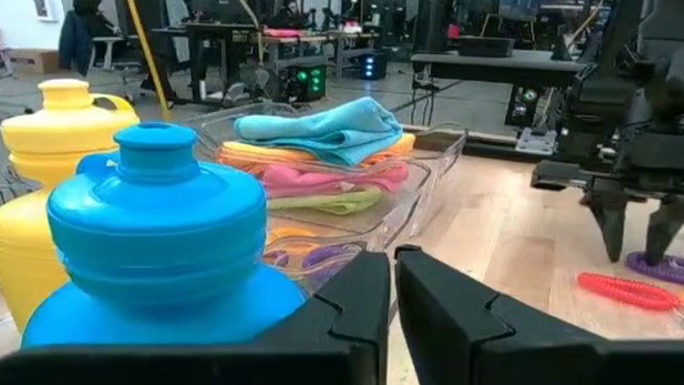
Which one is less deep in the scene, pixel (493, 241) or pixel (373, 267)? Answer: Pixel (373, 267), it seems.
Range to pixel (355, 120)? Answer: Pixel (355, 120) sits about 0.410 m away.
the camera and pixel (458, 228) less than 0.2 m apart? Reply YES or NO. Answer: NO
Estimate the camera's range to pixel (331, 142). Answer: Its depth is about 0.415 m.
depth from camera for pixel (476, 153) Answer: 0.619 m or so.
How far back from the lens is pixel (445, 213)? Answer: Around 0.424 m.
